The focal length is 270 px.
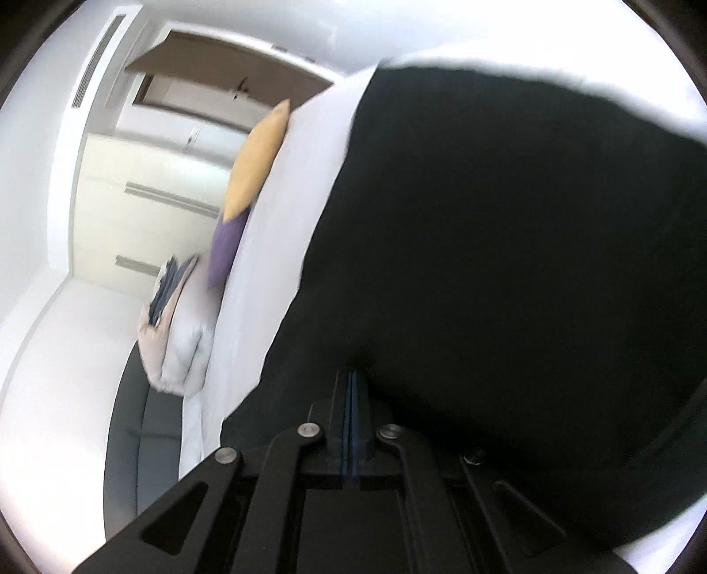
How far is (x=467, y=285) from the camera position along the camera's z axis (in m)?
0.092

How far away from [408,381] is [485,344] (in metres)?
0.036

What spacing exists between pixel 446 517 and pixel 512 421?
43 mm

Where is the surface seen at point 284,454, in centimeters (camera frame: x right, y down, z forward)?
(-1.9, 4.2, 6.5)

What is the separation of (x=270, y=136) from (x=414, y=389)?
2.639 feet

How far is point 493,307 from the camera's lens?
8.3 cm

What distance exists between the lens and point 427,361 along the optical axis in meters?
0.100

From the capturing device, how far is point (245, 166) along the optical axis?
28.23 inches

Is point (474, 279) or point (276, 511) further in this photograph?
point (474, 279)

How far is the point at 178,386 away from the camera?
1102 millimetres

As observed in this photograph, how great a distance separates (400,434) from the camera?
0.250 feet

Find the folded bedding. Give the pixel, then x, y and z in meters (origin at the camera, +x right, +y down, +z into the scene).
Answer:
(176,335), at (-0.730, 0.137, 0.956)

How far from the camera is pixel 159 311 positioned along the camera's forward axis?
3.240 ft

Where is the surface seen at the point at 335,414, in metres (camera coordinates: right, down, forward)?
(-0.006, 0.038, 0.086)

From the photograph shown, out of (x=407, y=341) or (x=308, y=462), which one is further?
(x=407, y=341)

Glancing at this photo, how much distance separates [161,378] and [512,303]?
4.576 feet

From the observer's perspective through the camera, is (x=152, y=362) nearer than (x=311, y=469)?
No

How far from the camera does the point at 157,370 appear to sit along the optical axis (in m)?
0.990

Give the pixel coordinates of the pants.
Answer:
(507, 264)

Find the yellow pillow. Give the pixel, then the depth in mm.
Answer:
(256, 163), 705 mm
